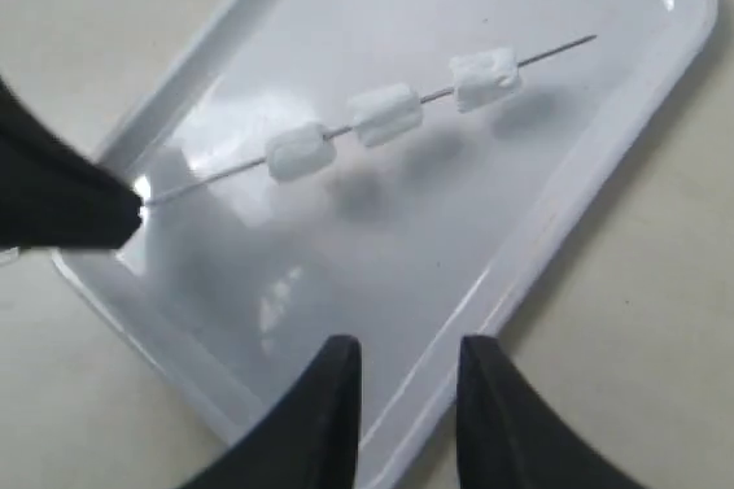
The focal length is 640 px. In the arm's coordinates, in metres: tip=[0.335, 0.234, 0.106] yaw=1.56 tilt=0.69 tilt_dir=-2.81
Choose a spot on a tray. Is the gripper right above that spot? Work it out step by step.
Tray: pixel (407, 248)
Going straight down, the gripper lands at: (492, 390)
Gap right in the picture ≈ -0.033 m
Gap up in the picture ≈ 0.055 m
Picture right, in the arm's axes = (cos(yaw), sin(yaw)) = (cos(1.56), sin(1.56)) = (0.011, 1.000)
Picture up, in the arm's axes = (-sin(yaw), cos(yaw)) = (-1.000, 0.011)
Move = gap right * picture right + gap up * picture up = -0.033 * (0.011, 1.000) + 0.055 * (-1.000, 0.011) = (-0.055, -0.032) m
New position = tip + move = (0.335, 0.234) + (-0.055, -0.032) = (0.280, 0.202) m
Length of the move = sqrt((-0.055)^2 + (-0.032)^2) = 0.064 m
Lined up (within 0.02 m)? 0.064 >= 0.02, so no
